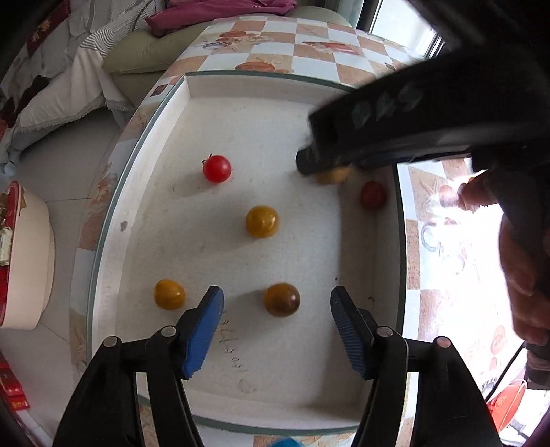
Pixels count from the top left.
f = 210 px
The z-distance from the camera to the brownish-yellow tomato is 0.12 m.
To fit around the brownish-yellow tomato, the fingers should spread 0.02 m.
In this image, the depth of the white tray is roughly 0.16 m.
The white tray located at (161, 137) and the brownish-yellow tomato located at (282, 299) sit about 0.18 m from each other.
